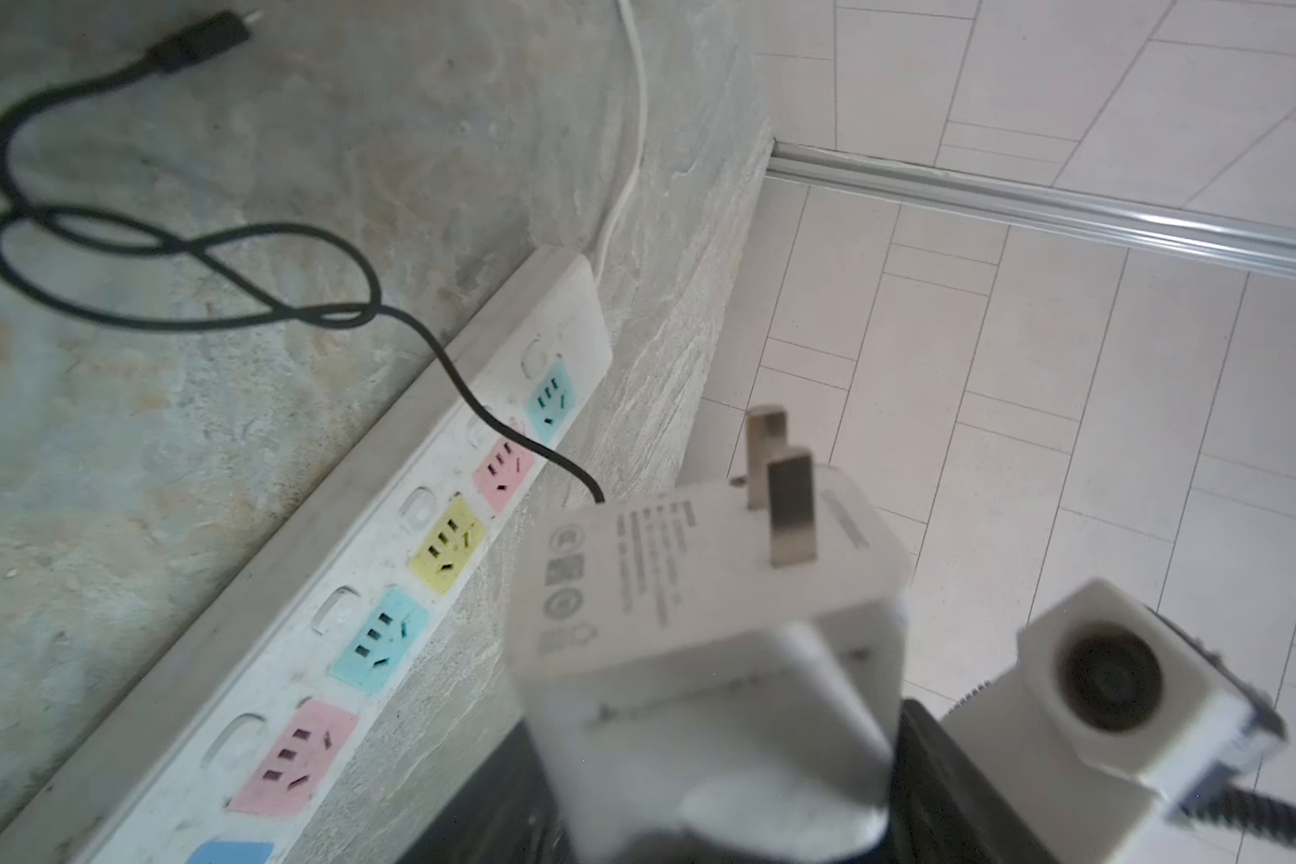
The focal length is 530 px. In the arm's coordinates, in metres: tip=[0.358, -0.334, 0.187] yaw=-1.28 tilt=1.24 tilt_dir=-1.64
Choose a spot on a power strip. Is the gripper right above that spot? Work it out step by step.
Power strip: pixel (448, 542)
Where the gripper would land: (102, 450)
Error right in the picture ≈ 0.048 m
Error up in the picture ≈ -0.107 m
Picture right, in the arm's axes = (cos(yaw), sin(yaw)) = (cos(-1.28), sin(-1.28)) = (0.287, -0.958)
Picture up, in the arm's axes = (-sin(yaw), cos(yaw)) = (0.958, 0.287)
Move = error right * picture right + error up * picture up = 0.048 * (0.287, -0.958) + (-0.107) * (0.958, 0.287) = (-0.089, -0.077) m
Goal = tip + move = (0.358, -0.334) + (-0.089, -0.077) = (0.269, -0.411) m
Length of the move = sqrt((-0.089)^2 + (-0.077)^2) = 0.118 m
Lined up (within 0.02 m)? 0.118 >= 0.02, so no
